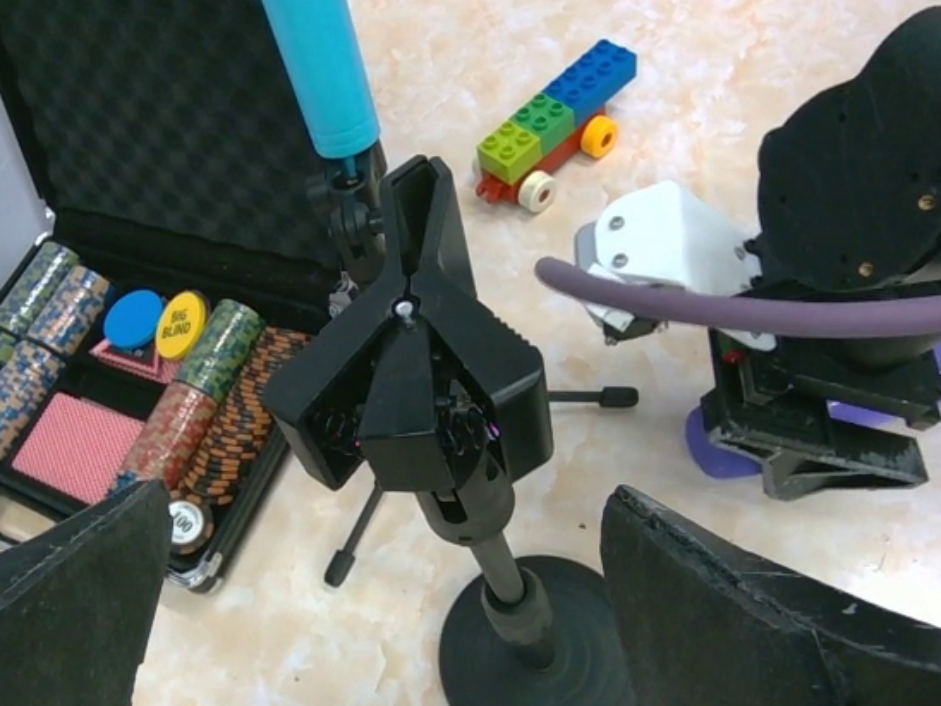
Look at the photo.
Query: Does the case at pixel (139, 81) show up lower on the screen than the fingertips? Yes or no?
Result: No.
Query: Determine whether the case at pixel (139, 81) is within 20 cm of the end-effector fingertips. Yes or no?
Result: No.
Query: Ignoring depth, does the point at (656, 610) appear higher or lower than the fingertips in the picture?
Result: Lower.
